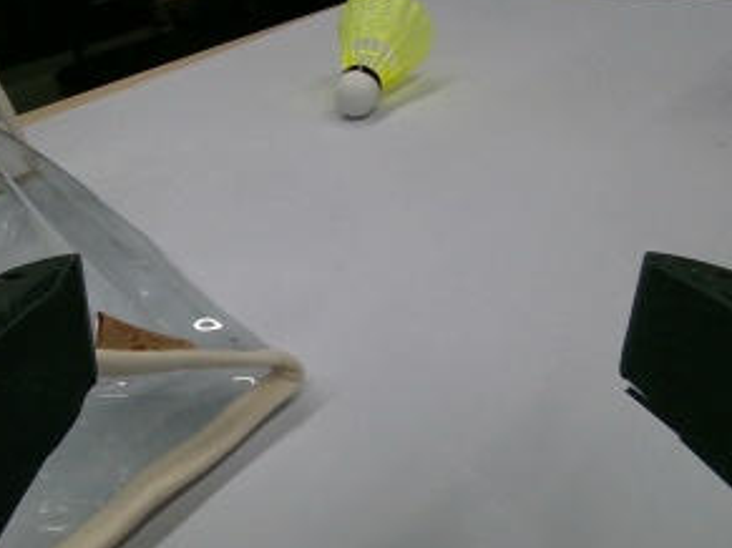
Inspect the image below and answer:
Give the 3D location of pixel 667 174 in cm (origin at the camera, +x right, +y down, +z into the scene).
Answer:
(13.8, -4.6, 26.2)

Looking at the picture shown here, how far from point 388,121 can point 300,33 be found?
0.733 feet

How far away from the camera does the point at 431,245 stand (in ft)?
0.745

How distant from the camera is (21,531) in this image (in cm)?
13.2

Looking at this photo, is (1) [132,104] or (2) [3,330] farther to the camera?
(1) [132,104]

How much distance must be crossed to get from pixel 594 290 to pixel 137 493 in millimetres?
162

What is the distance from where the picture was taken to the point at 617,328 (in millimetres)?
186

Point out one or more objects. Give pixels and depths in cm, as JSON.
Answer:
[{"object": "yellow shuttlecock", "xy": [378, 43], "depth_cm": 33.6}]

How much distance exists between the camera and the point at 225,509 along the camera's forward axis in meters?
0.139

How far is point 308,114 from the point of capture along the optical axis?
13.66 inches

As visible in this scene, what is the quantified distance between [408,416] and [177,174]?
0.651 ft

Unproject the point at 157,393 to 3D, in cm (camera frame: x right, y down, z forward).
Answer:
(-6.6, 3.8, 16.8)

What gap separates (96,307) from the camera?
0.204 metres

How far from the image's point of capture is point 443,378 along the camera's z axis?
17.2cm

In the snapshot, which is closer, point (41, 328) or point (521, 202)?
point (41, 328)

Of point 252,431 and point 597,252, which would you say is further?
point 597,252

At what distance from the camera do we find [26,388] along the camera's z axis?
7.0 cm

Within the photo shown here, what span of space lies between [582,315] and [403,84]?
241 millimetres
